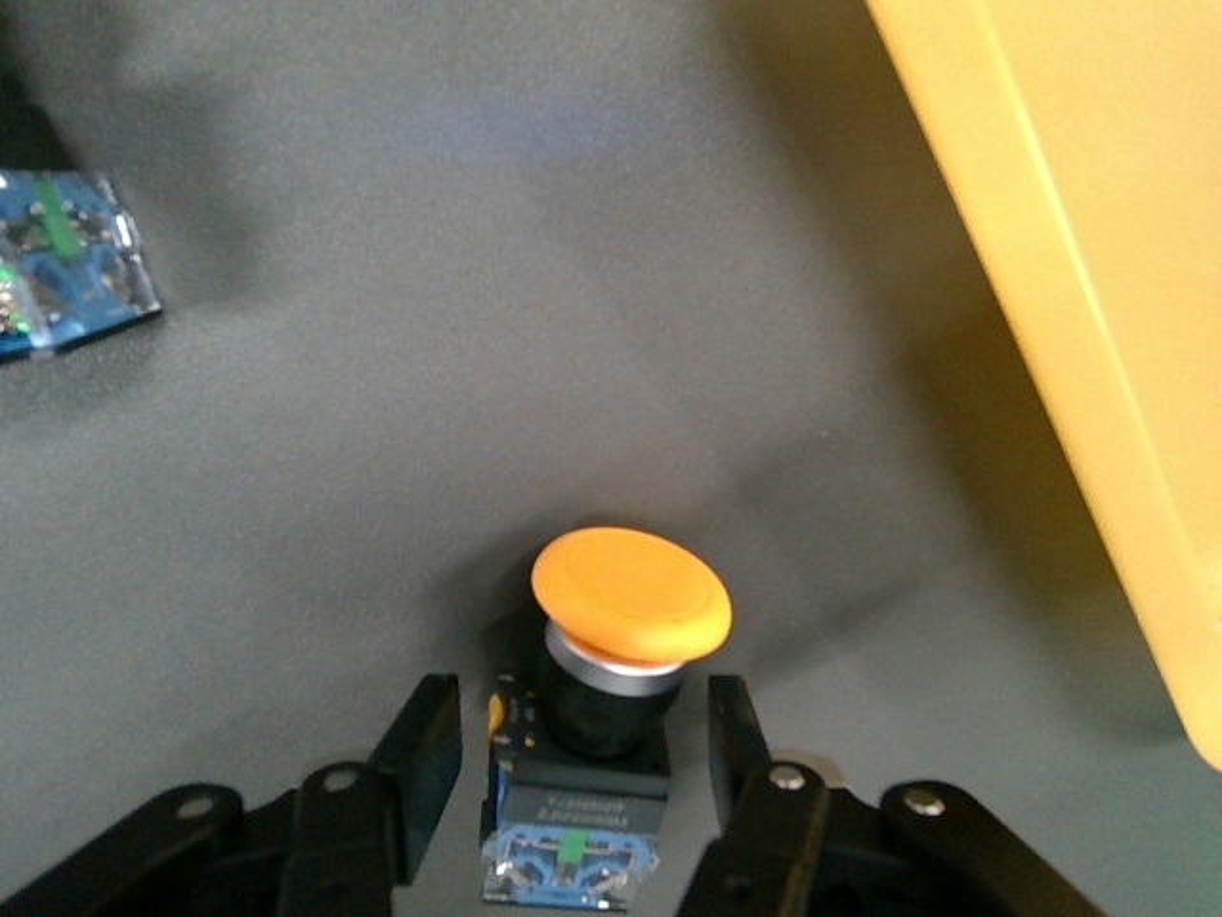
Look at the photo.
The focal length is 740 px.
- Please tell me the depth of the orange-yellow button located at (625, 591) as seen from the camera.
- 13.9 cm.
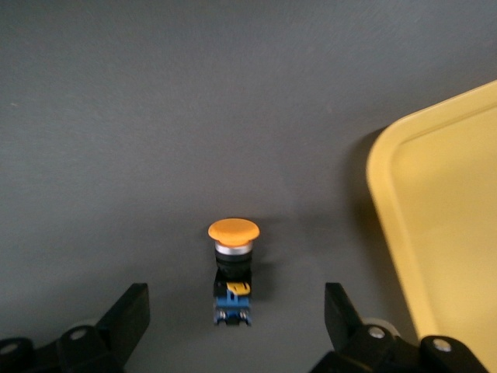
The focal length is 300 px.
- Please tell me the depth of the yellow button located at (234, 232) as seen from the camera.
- 22.5 cm.
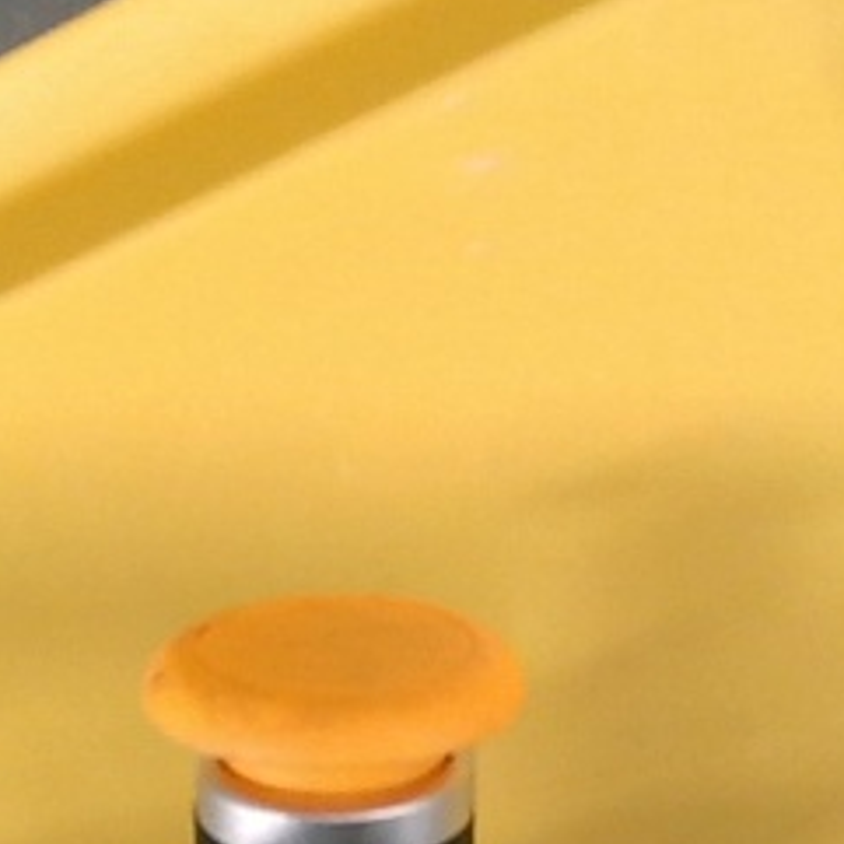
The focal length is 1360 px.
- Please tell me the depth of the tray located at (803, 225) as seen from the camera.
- 18.7 cm.
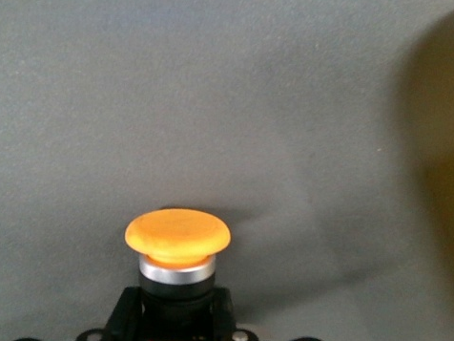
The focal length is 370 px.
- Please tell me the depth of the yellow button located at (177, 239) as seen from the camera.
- 13.1 cm.
